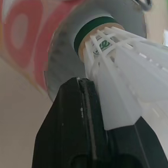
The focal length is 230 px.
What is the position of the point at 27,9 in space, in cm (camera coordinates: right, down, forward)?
(-3.0, -4.0, 11.8)

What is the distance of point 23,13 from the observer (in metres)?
0.121

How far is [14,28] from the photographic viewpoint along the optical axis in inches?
5.01

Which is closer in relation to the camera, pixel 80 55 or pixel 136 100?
pixel 136 100

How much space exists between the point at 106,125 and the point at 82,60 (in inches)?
1.83

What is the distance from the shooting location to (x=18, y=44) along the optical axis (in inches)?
4.94

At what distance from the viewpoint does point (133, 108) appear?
6.6cm

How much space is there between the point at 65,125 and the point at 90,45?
0.044 meters

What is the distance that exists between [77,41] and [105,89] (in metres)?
0.040

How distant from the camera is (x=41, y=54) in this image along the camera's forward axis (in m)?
0.108

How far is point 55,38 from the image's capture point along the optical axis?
0.328 feet

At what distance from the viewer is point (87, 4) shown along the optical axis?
9.8 centimetres

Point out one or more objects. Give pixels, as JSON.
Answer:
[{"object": "shuttlecock", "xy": [154, 67]}]

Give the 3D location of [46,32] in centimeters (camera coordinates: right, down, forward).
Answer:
(-1.7, -2.3, 10.3)

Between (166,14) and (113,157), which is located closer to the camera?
(113,157)

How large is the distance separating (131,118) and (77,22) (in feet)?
0.176

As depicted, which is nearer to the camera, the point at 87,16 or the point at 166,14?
the point at 87,16

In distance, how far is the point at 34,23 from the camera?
112mm
